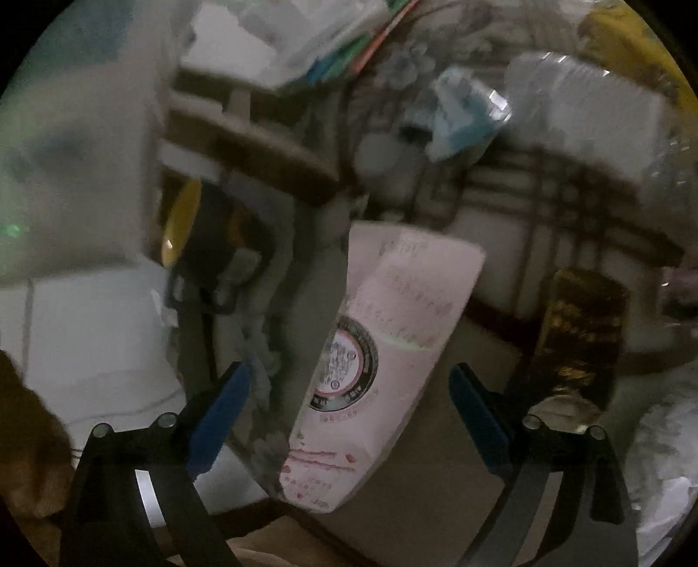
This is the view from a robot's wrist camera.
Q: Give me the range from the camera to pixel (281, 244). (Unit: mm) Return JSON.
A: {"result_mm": 230}
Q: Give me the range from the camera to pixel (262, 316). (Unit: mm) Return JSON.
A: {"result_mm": 230}
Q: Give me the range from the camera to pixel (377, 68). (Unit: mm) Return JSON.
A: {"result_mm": 208}
